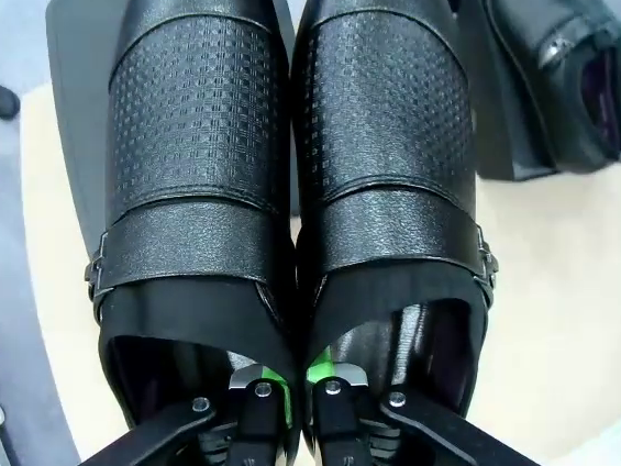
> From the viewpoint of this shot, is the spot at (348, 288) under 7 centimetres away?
No
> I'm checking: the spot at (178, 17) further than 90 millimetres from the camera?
Yes
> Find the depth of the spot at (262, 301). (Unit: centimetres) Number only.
10.9
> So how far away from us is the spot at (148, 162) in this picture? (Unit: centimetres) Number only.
11.5
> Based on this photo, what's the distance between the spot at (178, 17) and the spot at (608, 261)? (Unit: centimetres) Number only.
55.6
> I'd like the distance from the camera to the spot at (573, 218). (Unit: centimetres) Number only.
42.7
